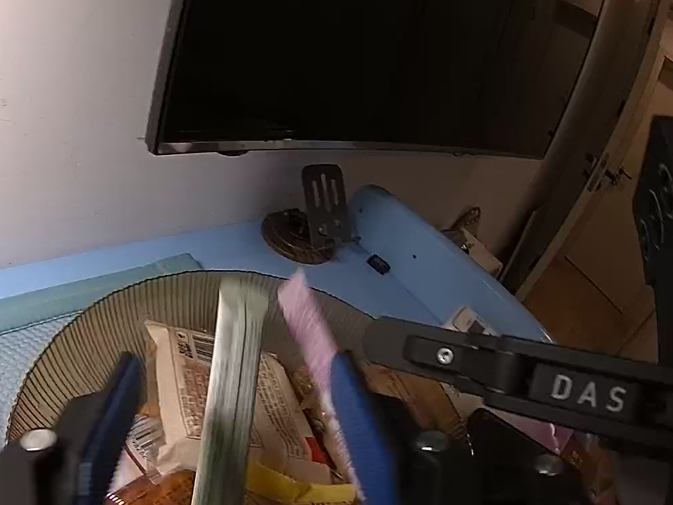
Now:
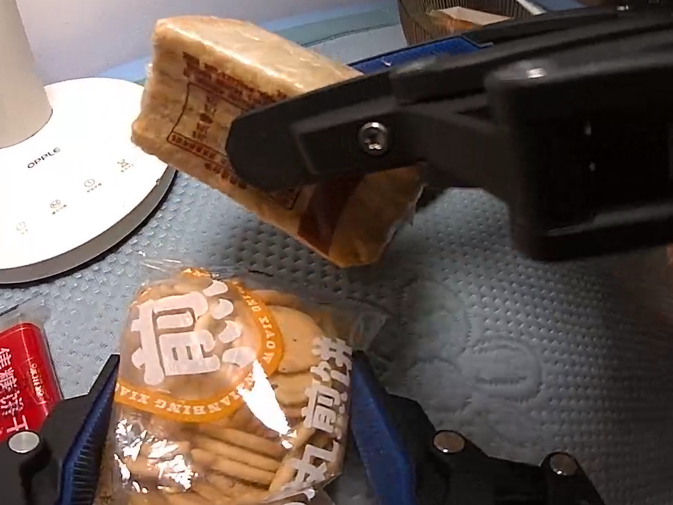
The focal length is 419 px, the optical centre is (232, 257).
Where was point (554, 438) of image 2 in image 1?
out of view
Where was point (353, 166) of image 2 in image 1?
moved
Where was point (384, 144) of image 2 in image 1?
moved
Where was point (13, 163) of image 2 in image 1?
out of view
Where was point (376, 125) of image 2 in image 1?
moved
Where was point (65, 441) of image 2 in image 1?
on the gripper
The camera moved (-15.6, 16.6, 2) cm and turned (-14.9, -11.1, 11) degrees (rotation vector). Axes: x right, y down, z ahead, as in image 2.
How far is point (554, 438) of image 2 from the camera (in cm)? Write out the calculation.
Same point in image 1: out of view, so can't triangulate
Estimated depth ≈ 12.5 cm
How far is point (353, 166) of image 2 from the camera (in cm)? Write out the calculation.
Same point in image 1: it moved, so can't triangulate
Estimated depth ≈ 6.9 cm
